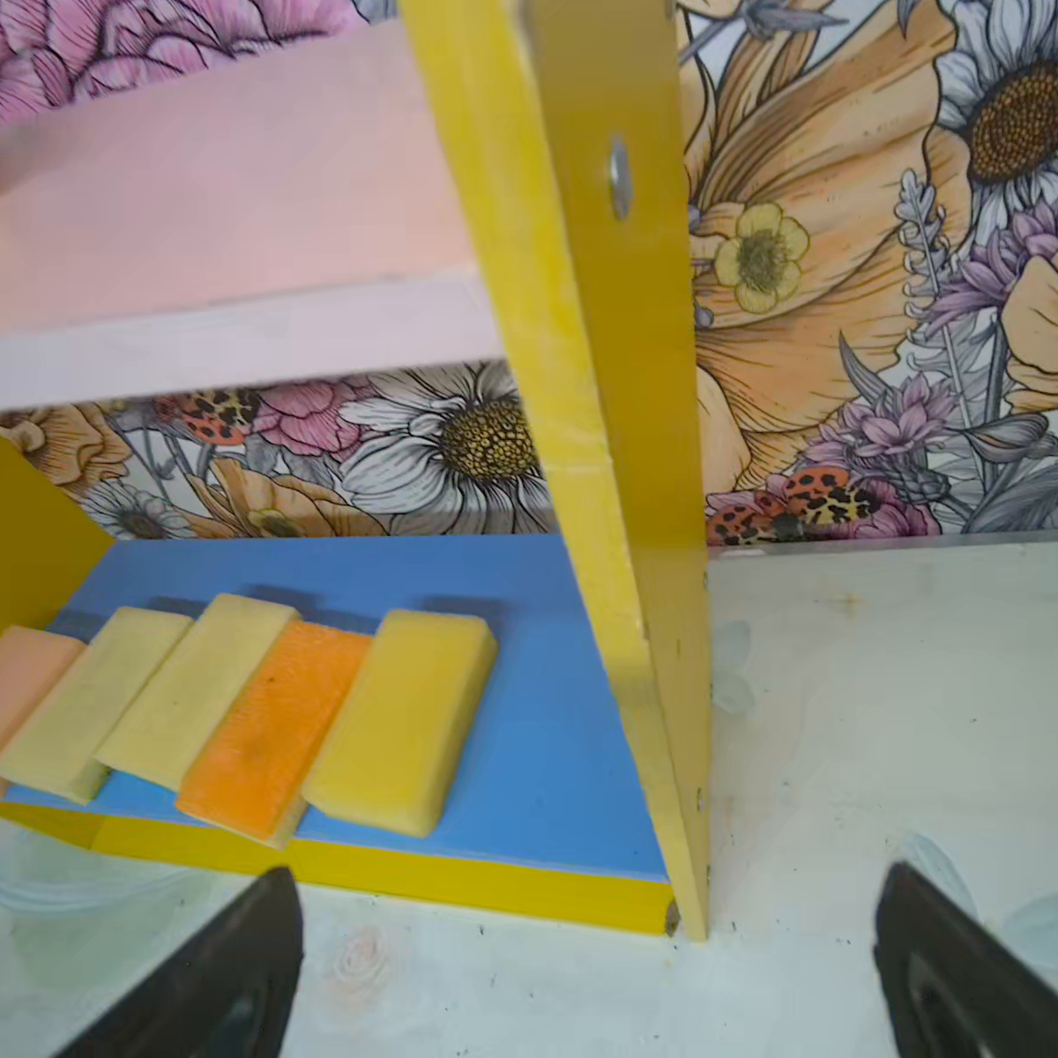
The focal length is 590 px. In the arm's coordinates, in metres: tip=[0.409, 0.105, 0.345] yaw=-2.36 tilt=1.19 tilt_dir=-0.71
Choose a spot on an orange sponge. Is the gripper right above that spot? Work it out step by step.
Orange sponge: pixel (242, 787)
Where the gripper would land: (690, 1051)
Error right in the picture ≈ -0.219 m
Error up in the picture ≈ 0.102 m
Picture right, in the arm's axes = (cos(yaw), sin(yaw)) = (cos(-2.36), sin(-2.36)) = (-0.710, -0.704)
Picture up, in the arm's axes = (-sin(yaw), cos(yaw)) = (0.704, -0.710)
Move = error right × picture right + error up × picture up = -0.219 × (-0.710, -0.704) + 0.102 × (0.704, -0.710) = (0.227, 0.082) m
New position = tip + move = (0.409, 0.105) + (0.227, 0.082) = (0.636, 0.187) m
Distance to move = √(0.227² + 0.082²) = 0.241 m
Lined up (within 0.02 m)? 0.241 ≥ 0.02, so no
